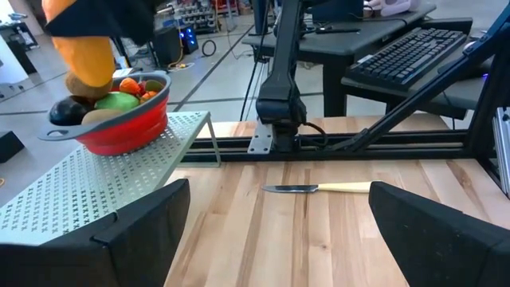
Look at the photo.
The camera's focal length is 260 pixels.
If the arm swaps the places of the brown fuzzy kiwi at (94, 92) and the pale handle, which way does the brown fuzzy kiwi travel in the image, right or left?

right

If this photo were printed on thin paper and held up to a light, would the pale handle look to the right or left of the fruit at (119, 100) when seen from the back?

left

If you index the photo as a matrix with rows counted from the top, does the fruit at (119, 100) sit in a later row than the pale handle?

no

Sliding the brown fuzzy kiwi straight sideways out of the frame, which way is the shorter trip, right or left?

left

